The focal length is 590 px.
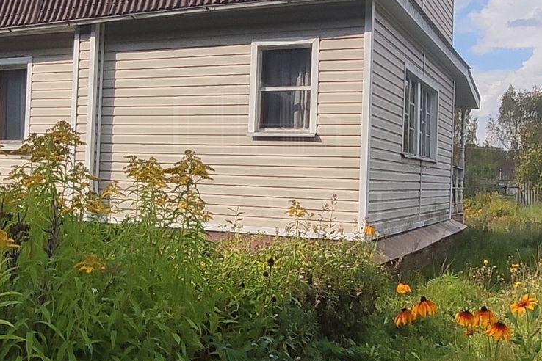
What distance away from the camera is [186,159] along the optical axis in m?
3.50

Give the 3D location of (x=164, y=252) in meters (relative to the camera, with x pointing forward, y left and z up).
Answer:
(3.01, 0.54, -0.37)

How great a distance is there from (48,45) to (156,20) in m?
1.98

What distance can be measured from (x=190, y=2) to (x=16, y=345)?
578 centimetres

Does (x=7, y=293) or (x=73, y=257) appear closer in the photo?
(x=7, y=293)

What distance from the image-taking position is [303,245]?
4.53m

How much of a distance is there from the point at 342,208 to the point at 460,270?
7.92 ft

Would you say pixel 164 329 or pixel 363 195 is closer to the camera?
pixel 164 329

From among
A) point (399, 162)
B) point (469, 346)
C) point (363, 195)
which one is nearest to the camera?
point (469, 346)

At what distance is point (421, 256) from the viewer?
28.1 feet

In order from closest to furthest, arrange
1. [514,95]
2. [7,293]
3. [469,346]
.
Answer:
[7,293] → [469,346] → [514,95]

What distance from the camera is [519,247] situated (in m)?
9.83

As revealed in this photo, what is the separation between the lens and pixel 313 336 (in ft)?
12.8

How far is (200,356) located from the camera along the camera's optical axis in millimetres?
3219

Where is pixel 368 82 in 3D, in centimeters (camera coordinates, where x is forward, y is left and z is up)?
(682, -113, 114)

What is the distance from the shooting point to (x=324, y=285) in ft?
13.6

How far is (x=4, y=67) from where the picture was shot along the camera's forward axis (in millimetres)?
9135

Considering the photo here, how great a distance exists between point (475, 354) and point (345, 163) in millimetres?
2955

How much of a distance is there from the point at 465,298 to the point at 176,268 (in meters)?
4.35

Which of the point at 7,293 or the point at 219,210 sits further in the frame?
the point at 219,210

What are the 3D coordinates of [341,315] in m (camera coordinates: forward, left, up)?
(4.23, -0.50, -0.96)

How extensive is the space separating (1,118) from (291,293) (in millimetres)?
7255

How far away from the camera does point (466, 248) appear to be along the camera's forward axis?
10.3 m
